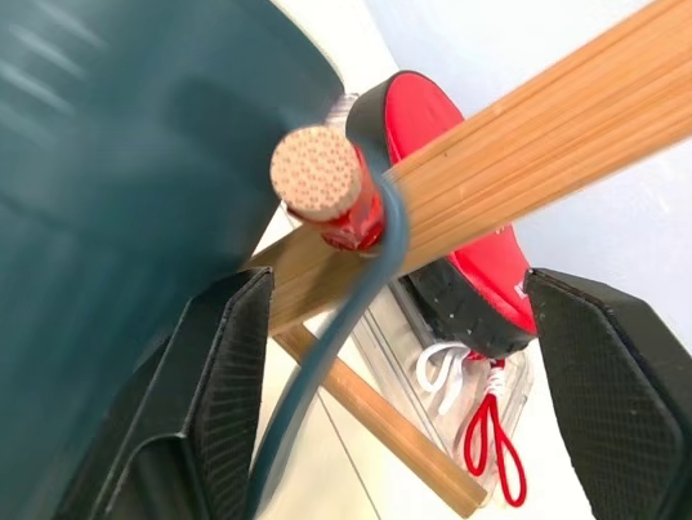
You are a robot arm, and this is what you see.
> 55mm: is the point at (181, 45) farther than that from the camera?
Yes
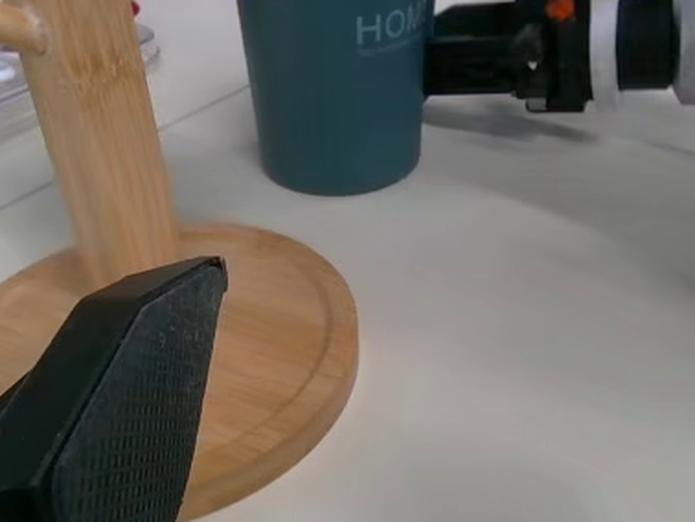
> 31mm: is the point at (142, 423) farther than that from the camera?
Yes
